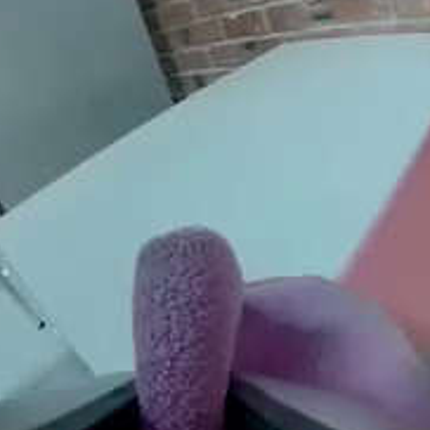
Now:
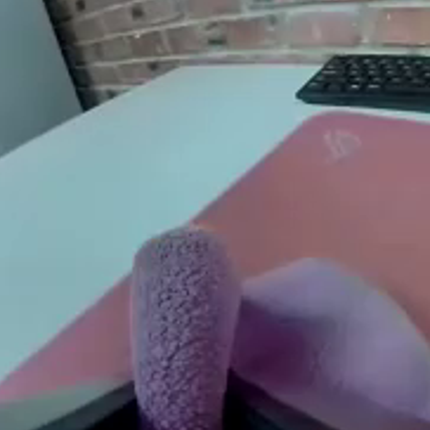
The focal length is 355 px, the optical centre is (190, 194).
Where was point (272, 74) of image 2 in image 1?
[393, 42]
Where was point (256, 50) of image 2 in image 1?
[365, 22]
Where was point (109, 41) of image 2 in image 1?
[200, 25]
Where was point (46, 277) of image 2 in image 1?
[305, 202]
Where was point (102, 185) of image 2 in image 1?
[297, 132]
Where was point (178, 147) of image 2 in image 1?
[350, 99]
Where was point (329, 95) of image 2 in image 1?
out of view
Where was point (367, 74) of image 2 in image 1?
out of view
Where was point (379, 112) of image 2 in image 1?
out of view
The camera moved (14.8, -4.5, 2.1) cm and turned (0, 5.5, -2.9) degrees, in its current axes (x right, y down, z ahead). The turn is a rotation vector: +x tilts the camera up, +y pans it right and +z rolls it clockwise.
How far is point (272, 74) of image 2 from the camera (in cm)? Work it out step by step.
Same point in image 1: (393, 42)
Lens distortion: too large to triangulate
Depth: about 47.1 cm
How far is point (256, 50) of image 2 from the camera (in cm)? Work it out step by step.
Same point in image 1: (365, 22)
Lens distortion: too large to triangulate
Depth: about 53.2 cm
